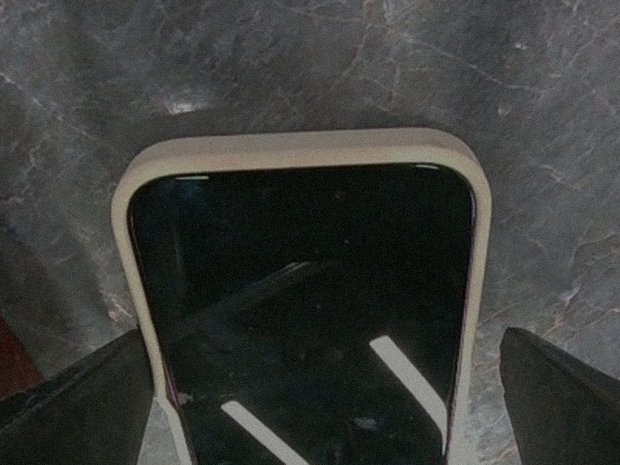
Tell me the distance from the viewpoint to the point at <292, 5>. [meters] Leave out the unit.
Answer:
0.110
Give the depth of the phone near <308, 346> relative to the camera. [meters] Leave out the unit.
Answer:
0.140
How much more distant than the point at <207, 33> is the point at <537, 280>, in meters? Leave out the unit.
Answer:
0.033
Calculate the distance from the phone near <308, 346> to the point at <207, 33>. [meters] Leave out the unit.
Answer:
0.071
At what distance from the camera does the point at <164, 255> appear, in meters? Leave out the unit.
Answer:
0.126
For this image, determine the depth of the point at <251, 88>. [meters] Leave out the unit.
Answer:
0.118
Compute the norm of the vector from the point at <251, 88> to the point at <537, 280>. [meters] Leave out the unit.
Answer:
0.082
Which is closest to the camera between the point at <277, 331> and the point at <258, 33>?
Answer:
point at <258, 33>
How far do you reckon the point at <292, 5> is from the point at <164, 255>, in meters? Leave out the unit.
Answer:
0.055
